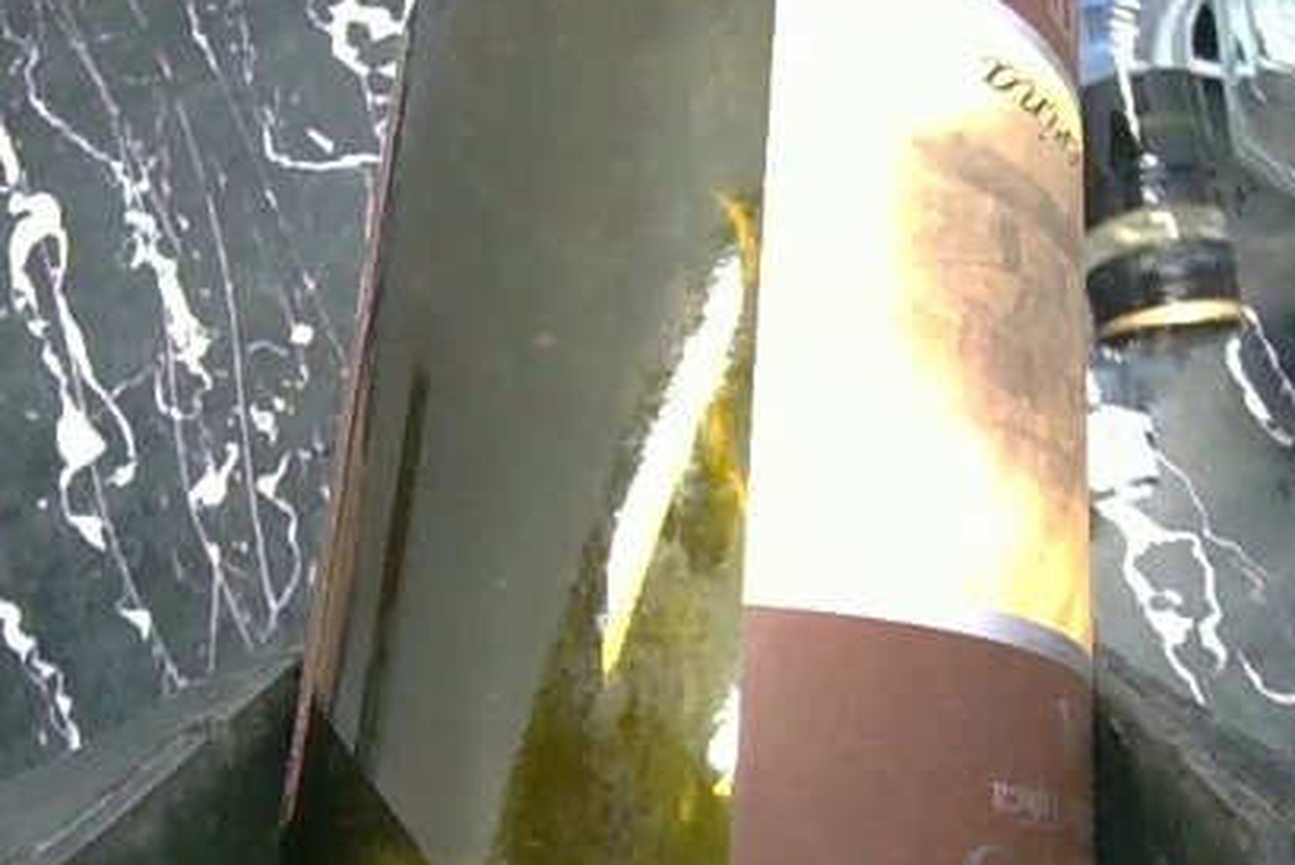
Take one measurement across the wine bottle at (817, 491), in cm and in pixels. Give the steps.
True size ~ 6.8 cm
Edges: (337, 491), (1084, 491)
Size in pixels = 1084 - 337 = 747 px
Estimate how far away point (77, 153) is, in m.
0.451
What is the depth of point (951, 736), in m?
0.108
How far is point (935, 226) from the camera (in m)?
0.118
